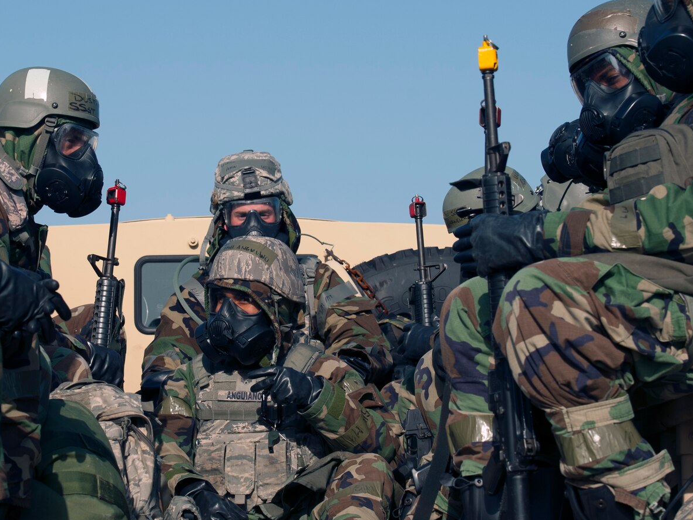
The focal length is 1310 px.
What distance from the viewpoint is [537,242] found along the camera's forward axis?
12.2ft

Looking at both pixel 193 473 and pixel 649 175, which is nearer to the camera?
pixel 649 175

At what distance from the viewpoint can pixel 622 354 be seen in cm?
342

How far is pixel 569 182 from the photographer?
23.8 feet

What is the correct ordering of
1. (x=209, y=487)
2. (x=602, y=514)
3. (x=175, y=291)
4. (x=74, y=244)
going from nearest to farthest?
(x=602, y=514) → (x=209, y=487) → (x=175, y=291) → (x=74, y=244)

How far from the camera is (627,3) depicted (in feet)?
19.0

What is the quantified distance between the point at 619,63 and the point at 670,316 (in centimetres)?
203

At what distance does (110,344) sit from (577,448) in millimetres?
4862

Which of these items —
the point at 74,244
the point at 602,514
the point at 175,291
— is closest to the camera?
the point at 602,514

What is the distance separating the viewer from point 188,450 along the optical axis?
6045mm

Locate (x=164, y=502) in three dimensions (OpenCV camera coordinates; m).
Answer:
(-0.81, 1.08, 5.83)

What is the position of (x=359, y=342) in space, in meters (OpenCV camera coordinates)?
(0.07, 0.42, 6.69)

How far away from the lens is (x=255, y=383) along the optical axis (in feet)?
19.9

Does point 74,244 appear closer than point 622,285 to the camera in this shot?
No

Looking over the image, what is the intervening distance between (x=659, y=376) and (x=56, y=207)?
366cm

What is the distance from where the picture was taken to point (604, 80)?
205 inches

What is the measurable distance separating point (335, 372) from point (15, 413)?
240 centimetres

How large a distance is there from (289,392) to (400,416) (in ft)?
3.84

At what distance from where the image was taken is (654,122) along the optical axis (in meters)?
4.86

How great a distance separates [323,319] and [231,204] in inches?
41.7

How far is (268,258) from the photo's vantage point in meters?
6.44

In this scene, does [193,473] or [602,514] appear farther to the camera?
[193,473]

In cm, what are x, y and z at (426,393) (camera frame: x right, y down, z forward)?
(35, 59, 584)
